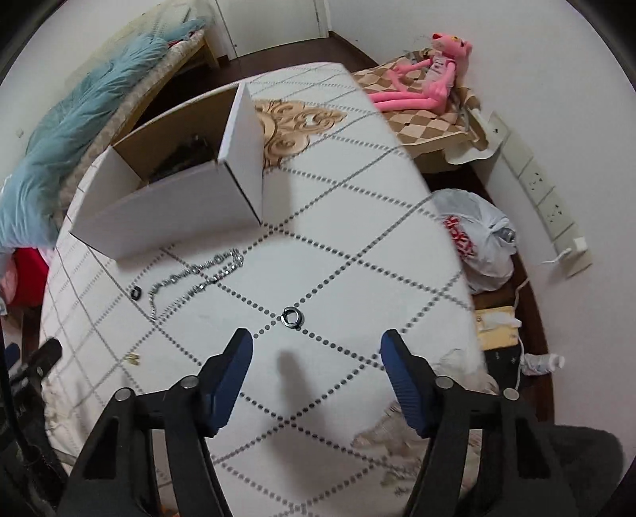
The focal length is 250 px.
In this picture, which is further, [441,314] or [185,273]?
[185,273]

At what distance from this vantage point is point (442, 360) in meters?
0.129

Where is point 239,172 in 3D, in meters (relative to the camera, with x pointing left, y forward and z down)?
(0.049, 0.142, -0.062)

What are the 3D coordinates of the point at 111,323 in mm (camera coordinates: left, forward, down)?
(199, 172, 51)

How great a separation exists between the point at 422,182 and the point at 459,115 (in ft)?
1.951

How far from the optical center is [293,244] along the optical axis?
17.4 cm

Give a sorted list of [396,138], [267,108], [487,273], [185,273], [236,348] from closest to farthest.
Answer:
1. [236,348]
2. [185,273]
3. [396,138]
4. [267,108]
5. [487,273]

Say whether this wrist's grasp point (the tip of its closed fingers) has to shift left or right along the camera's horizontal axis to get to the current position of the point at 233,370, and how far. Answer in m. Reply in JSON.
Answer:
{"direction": "left", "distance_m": 0.033}

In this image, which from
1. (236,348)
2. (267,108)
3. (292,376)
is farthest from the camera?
(267,108)

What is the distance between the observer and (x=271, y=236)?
0.588ft

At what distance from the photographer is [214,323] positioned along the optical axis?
0.159 metres

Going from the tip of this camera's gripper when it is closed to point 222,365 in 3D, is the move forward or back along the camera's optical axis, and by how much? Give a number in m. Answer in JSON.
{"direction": "back", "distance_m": 0.047}

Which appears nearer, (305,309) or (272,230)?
(305,309)

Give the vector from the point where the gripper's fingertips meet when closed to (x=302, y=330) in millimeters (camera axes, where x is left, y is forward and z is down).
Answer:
(9, 21, 1)

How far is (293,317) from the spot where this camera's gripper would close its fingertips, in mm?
30

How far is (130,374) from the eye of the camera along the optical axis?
151 millimetres

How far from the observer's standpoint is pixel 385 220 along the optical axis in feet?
0.562

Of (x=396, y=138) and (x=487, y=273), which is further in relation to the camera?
(x=487, y=273)

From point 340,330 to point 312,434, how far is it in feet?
0.225

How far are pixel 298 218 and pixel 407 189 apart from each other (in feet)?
0.293

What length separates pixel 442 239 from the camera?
160 mm

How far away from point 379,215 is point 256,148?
120 millimetres

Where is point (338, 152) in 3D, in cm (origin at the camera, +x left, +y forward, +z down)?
(-2.0, 20.5, -10.8)

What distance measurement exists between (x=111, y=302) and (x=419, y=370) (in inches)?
10.32

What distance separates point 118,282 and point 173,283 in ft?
0.277

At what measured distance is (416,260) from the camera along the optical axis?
0.514 ft

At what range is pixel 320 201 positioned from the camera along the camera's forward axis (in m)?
0.185
